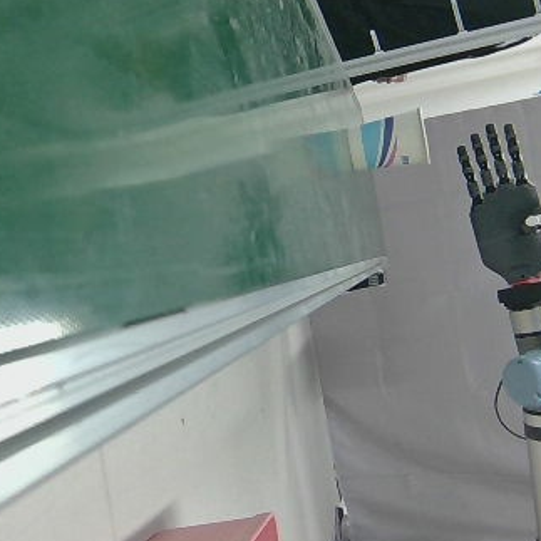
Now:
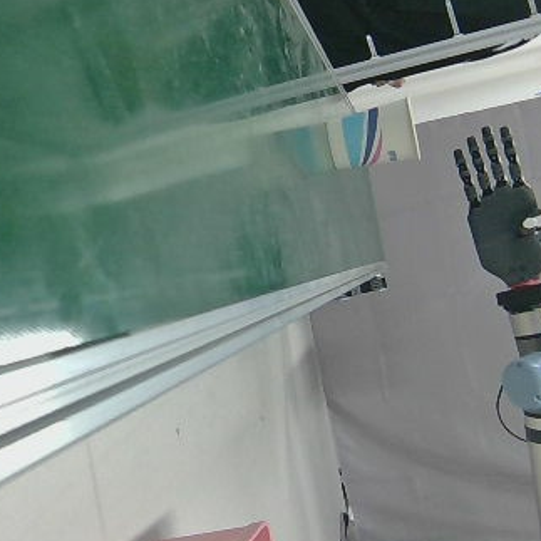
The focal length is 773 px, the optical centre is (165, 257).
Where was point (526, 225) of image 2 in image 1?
[529, 223]
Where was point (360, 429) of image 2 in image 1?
[357, 424]
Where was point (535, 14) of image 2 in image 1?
[539, 12]
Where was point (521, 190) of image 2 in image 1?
[524, 188]
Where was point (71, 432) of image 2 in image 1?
[138, 408]
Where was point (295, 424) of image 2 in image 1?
[294, 418]
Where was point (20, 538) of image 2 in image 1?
[32, 524]
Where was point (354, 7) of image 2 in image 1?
[358, 1]
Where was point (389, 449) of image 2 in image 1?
[385, 445]
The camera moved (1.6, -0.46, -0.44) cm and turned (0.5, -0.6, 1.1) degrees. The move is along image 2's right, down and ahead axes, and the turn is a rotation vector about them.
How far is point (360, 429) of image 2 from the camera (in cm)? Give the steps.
Match in image 1: (357, 424)
Lens distortion: small
Corrected for the turn = (357, 424) rotated by (-0.5, 0.6, -1.1) degrees = (369, 428)
Shift in x = 369 - 360 = 9 px, too small to triangulate
Depth by eye ≈ 167.0 cm
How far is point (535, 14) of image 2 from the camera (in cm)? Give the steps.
Match in image 1: (539, 12)
Lens distortion: small
Corrected for the turn = (539, 12) rotated by (-0.5, 0.6, -1.1) degrees = (543, 11)
Shift in x = 543 - 535 = 8 px, too small to triangulate
Depth by eye ≈ 158.9 cm
